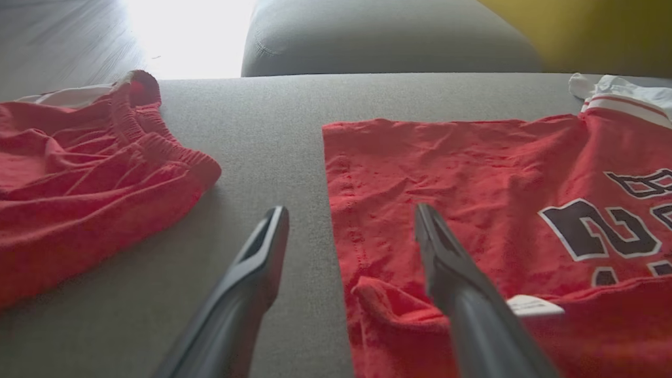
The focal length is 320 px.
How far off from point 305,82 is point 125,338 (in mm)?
280

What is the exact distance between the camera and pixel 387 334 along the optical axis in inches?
6.49

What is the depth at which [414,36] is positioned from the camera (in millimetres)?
557

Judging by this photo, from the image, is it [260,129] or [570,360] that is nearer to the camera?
[570,360]

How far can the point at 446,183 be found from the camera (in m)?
0.23

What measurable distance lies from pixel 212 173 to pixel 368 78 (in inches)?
8.74

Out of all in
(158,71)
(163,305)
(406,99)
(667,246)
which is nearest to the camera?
(163,305)

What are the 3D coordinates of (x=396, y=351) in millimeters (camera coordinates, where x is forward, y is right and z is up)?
(159, 29, -79)

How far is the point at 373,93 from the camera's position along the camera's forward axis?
0.34 m

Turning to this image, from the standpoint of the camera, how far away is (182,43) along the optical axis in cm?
131.8

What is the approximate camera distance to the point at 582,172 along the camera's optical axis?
23.3cm

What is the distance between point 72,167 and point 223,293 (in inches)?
8.32

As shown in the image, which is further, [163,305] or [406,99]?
[406,99]

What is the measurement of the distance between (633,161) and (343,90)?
10.64 inches

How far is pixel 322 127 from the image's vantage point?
0.27 meters

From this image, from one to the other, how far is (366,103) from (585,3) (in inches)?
20.15

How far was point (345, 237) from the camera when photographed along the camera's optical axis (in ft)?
0.67

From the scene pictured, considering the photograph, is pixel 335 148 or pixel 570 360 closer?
pixel 570 360

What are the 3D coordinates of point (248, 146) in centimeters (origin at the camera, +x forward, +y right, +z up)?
(26.4, -7.2, 3.5)

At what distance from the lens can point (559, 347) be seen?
153mm

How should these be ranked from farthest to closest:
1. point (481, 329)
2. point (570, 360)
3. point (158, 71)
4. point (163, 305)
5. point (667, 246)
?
point (158, 71)
point (667, 246)
point (163, 305)
point (570, 360)
point (481, 329)

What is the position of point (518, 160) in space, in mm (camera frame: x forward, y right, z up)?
(244, 143, 22)

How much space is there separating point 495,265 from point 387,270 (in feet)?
0.21
